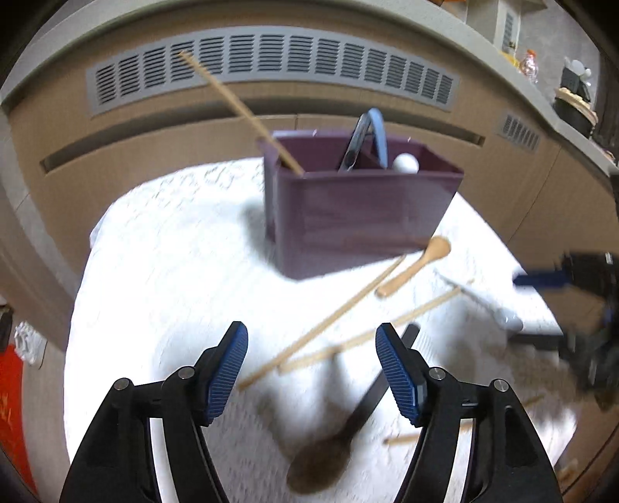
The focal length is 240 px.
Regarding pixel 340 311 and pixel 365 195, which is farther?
pixel 340 311

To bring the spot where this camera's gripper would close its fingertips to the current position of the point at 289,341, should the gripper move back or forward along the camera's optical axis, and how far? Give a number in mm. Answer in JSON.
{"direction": "forward", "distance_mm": 44}

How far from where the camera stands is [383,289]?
0.212 m

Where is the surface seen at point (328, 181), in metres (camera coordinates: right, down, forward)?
(0.012, -0.051, 0.143)

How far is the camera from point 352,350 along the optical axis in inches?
6.83

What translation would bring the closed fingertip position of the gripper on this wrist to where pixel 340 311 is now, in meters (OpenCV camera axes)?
(0.026, 0.007, 0.065)

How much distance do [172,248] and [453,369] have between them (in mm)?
295

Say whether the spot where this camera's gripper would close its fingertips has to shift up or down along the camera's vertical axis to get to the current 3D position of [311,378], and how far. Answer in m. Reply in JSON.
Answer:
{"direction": "down", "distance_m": 0.048}

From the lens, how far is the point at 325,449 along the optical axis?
0.400 ft

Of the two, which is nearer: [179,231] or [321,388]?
[321,388]

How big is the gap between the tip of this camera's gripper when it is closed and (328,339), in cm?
5.7

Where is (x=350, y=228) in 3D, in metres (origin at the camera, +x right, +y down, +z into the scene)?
(0.031, -0.026, 0.184)

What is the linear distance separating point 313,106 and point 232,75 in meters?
0.125

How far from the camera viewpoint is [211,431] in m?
0.120

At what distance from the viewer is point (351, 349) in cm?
17.4

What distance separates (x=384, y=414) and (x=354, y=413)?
0.023 metres

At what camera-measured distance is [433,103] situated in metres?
0.309

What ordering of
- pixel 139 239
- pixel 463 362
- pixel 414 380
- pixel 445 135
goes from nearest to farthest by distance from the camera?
pixel 414 380, pixel 463 362, pixel 139 239, pixel 445 135

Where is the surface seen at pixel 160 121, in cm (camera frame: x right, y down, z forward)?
(-20.4, -19.1, 23.4)

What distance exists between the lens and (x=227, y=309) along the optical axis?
0.185 metres

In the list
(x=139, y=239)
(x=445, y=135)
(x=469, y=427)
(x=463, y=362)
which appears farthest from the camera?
(x=445, y=135)

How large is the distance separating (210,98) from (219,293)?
0.807 feet

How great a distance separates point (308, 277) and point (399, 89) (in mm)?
326

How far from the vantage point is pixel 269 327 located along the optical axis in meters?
0.180

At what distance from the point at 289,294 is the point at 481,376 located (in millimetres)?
197

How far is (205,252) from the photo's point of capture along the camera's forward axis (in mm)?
222
